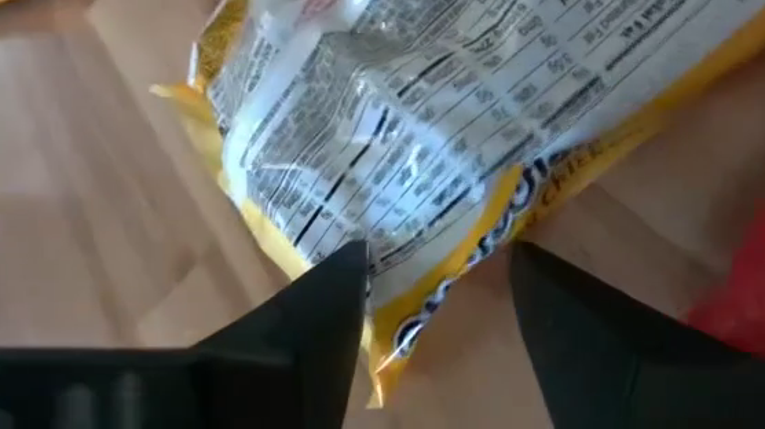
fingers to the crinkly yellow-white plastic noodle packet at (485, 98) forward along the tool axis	0.009 m
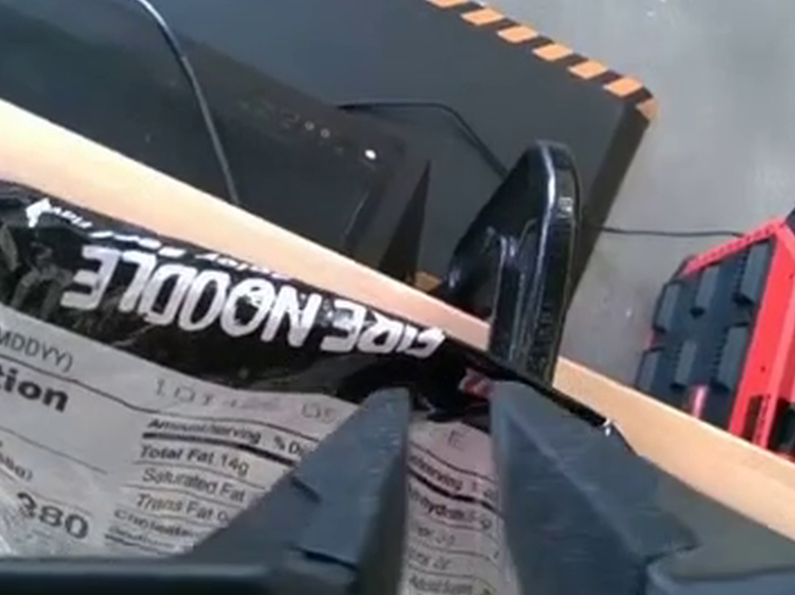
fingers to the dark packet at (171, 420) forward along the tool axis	0.005 m
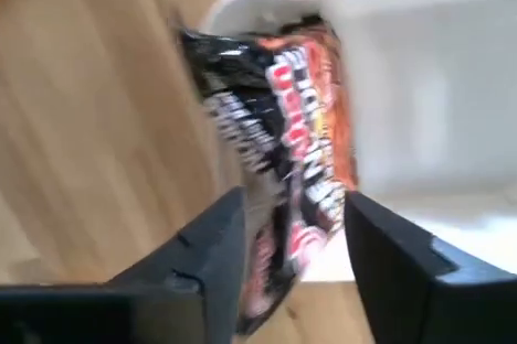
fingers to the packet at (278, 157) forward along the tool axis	0.026 m
